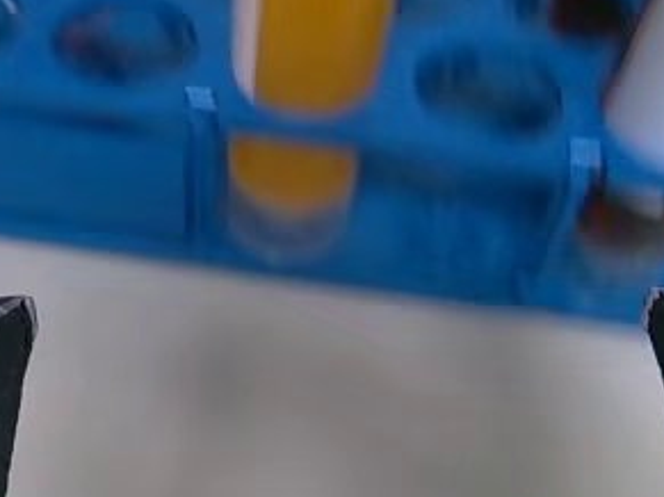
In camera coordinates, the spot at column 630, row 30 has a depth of 6.6 in.
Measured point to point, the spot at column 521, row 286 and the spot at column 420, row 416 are 1.5 in apart.
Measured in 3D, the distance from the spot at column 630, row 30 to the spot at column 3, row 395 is 5.1 in.
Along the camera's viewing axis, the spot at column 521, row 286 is 7.8 in out.
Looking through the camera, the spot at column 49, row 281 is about 7.6 in away.
